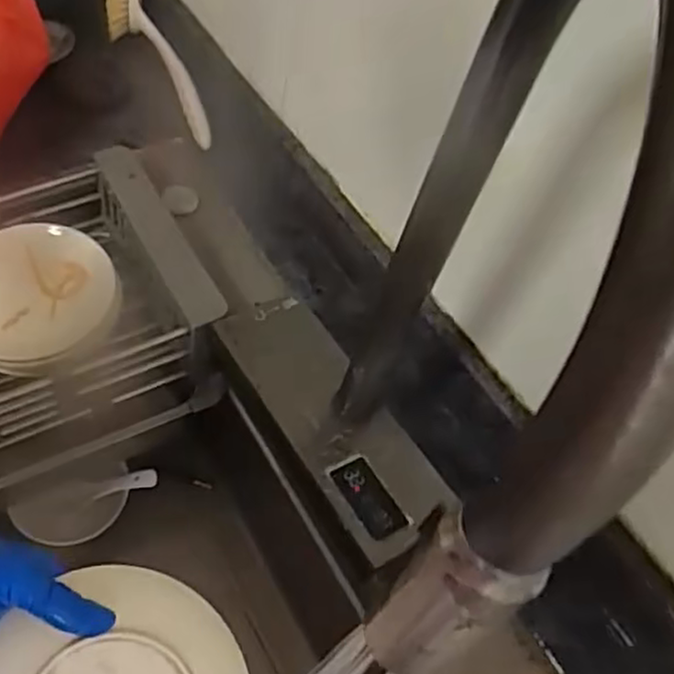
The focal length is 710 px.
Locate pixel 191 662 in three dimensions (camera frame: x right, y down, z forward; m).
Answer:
(-0.076, 0.168, 0.357)

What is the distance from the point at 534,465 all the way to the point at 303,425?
0.336 metres

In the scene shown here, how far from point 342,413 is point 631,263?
0.380 metres

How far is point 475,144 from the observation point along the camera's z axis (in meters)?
0.358

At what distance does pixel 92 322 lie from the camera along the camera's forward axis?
596 millimetres

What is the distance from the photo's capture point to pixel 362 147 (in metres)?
1.501

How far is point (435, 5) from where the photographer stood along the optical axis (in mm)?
1178

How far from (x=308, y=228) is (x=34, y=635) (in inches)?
18.25

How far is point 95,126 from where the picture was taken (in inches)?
29.54

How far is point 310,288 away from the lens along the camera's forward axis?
2.175ft

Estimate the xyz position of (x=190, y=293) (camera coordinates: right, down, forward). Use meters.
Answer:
(-0.124, -0.036, 0.579)

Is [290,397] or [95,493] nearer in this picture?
[290,397]

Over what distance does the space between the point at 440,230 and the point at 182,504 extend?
0.451m

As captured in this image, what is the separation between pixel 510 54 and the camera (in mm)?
315

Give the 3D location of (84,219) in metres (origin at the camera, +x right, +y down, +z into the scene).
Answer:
(-0.260, -0.121, 0.699)

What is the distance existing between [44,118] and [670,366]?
75.0 cm

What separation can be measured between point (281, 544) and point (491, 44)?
2.756ft

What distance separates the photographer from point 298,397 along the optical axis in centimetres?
52.8

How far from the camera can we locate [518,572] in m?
0.207
